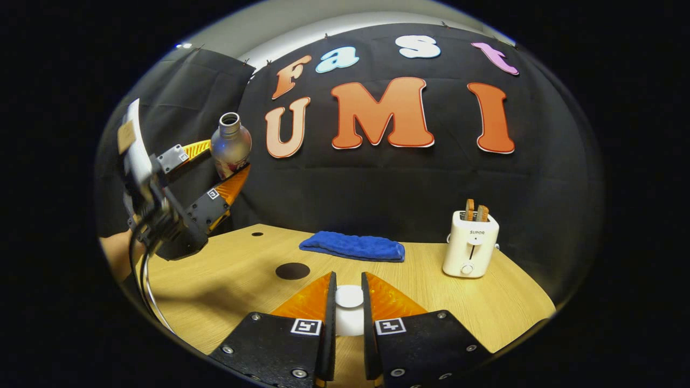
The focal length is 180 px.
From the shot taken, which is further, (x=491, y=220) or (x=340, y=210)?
(x=340, y=210)

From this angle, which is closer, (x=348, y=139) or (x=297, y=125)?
(x=348, y=139)

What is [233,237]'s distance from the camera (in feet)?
2.12

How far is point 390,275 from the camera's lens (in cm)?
40.8

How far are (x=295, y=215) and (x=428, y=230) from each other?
0.59 m

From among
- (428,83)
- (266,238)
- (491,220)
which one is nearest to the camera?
(491,220)

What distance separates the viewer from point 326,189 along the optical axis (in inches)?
27.52

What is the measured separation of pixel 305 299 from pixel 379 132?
592 mm

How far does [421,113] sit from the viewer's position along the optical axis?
47.2cm

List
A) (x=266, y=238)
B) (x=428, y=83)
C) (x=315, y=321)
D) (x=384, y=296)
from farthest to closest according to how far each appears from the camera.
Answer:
(x=266, y=238), (x=428, y=83), (x=384, y=296), (x=315, y=321)

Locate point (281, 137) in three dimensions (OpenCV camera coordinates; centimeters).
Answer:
(-32.2, -34.0, 75.8)

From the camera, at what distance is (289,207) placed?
0.79 meters

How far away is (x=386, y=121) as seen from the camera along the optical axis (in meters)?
0.54

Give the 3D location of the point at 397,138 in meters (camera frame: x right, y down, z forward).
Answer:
(0.171, -0.232, 0.534)

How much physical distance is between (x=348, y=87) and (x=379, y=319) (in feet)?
2.54

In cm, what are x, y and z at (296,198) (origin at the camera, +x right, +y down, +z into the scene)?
(-23.4, -0.2, 76.7)

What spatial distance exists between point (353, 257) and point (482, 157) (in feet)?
1.84

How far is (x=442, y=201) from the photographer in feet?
1.71

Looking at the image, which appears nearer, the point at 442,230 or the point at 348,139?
the point at 442,230

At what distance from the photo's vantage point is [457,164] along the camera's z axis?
18.29 inches

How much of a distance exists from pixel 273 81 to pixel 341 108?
62.1cm

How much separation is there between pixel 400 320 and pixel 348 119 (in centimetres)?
67.6

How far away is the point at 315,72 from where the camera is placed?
628 millimetres
